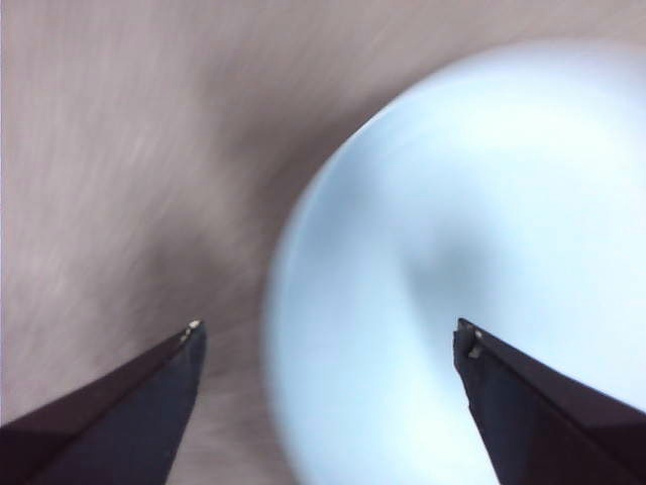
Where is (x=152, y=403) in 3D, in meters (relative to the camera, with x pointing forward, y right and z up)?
(0.098, -0.038, -0.034)

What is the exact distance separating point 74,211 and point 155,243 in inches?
1.67

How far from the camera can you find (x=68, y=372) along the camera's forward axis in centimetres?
20.1

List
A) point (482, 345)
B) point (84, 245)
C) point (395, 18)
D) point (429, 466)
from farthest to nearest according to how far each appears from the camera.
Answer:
point (395, 18) > point (84, 245) > point (429, 466) > point (482, 345)

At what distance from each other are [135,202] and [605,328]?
8.65 inches

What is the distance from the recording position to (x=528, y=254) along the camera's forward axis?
20.6cm

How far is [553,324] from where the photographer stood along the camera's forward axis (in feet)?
0.659

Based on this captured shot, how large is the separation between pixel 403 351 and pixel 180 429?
4.34 inches

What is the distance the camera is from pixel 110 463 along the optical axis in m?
0.084

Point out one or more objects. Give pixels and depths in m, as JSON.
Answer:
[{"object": "grey table", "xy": [111, 182], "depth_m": 0.221}, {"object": "plate", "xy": [474, 273], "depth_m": 0.205}]

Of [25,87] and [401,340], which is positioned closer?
[401,340]

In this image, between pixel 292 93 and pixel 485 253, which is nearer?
pixel 485 253

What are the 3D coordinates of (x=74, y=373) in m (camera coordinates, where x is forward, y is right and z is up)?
(0.201, -0.112, -0.057)

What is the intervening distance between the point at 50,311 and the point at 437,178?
18.6 centimetres

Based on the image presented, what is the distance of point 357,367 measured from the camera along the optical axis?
0.646 feet

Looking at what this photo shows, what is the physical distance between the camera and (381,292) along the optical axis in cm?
20.4

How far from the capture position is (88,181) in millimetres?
221

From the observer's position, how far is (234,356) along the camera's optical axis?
0.202 meters
